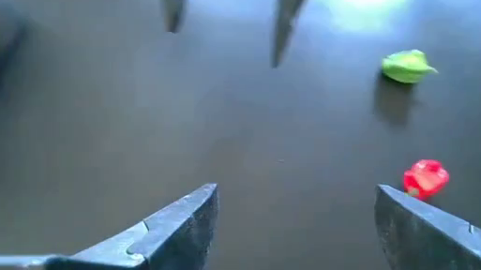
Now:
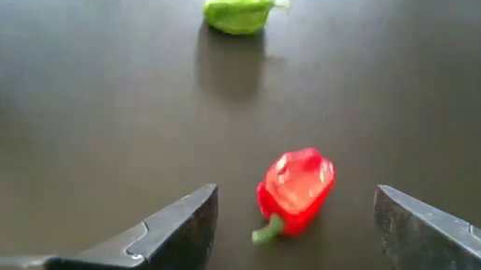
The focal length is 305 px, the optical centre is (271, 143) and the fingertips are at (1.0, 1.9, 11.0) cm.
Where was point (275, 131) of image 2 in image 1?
[412, 146]
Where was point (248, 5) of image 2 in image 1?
[412, 69]
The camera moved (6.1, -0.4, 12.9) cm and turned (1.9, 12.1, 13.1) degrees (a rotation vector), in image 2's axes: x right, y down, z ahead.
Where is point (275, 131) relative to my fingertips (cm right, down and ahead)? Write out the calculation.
Match in image 1: (412, 146)
Lens distortion: small
With the camera's turn undone = (412, 146) rotated by (-1.9, -12.1, -13.1) degrees = (339, 133)
Disparity in x = 339 − 275 = 64 px
Pixels from centre = 339 − 271 = 68 px
Depth = (focal length × move right − pixels from centre × move ahead) / disparity = (305 × 6.1 − 68 × 12.9) / 64 = (1860.5 − 877.2) / 64 = 983.3 / 64 = 15.4 cm
Right of the camera = (x − centre x) × depth / focal length = (275 − 271) × 15.4 / 305 = 0.2 cm
Down from the camera = (y − centre y) × depth / focal length = (131 − 143) × 15.4 / 305 = -0.6 cm
From the fingertips = (right, down, depth) − fingertips = (0.2, -0.6, 15.4) − (1.0, 1.9, 11.0) = (-0.8, -2.5, 4.4) cm
Between the fingers? no
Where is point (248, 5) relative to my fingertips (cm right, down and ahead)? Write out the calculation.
Match in image 1: (412, 69)
Lens distortion: small
With the camera's turn undone = (412, 69) rotated by (-1.9, -12.1, -13.1) degrees = (322, 63)
Disparity in x = 322 − 248 = 74 px
Pixels from centre = 322 − 271 = 51 px
Depth = (focal length × move right − pixels from centre × move ahead) / disparity = (305 × 6.1 − 51 × 12.9) / 74 = (1860.5 − 657.9) / 74 = 1202.6 / 74 = 16.3 cm
Right of the camera = (x − centre x) × depth / focal length = (248 − 271) × 16.3 / 305 = -1.2 cm
Down from the camera = (y − centre y) × depth / focal length = (5 − 143) × 16.3 / 305 = -7.4 cm
From the fingertips = (right, down, depth) − fingertips = (-1.2, -7.4, 16.3) − (1.0, 1.9, 11.0) = (-2.2, -9.3, 5.3) cm
Between the fingers? no
